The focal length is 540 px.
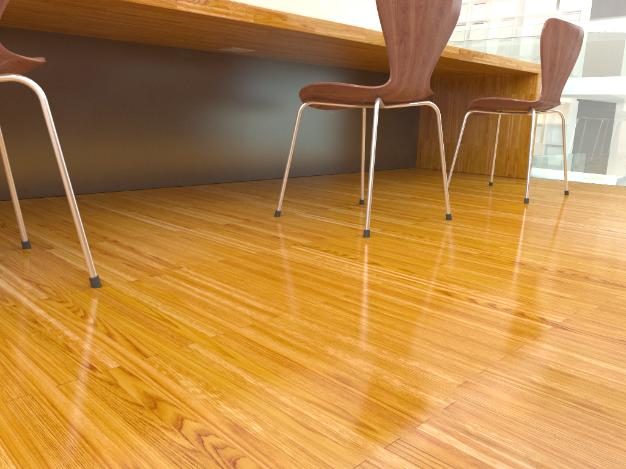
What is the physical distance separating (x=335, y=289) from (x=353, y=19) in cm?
1069

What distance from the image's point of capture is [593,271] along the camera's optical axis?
3.84ft

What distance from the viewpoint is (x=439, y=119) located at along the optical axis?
1.63 metres

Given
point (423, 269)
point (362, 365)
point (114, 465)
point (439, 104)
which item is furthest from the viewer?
point (439, 104)

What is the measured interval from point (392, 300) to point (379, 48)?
133 cm

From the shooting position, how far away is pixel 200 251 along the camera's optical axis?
1240 mm

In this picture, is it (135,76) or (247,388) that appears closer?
(247,388)

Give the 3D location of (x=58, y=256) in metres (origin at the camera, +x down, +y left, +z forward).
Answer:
(0.05, 0.54, 1.16)

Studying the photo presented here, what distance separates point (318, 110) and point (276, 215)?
4.09 feet

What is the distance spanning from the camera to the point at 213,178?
2.39 metres

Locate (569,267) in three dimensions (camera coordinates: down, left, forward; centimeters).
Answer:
(7, -57, 120)

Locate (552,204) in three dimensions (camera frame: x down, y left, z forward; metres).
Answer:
(-0.12, -0.93, 2.11)

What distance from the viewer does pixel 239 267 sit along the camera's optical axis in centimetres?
112

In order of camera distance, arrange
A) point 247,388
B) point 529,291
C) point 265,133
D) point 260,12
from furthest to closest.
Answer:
point 265,133 > point 260,12 > point 529,291 > point 247,388

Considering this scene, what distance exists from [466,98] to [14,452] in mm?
3075

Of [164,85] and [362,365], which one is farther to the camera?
[164,85]

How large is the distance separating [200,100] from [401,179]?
3.57 ft

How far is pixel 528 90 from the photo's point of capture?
2.90m

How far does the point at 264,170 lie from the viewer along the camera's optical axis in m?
2.59

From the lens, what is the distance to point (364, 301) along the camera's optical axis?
938mm

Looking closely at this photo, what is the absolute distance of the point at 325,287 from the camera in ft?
3.31

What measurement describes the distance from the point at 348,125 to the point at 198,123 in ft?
3.14
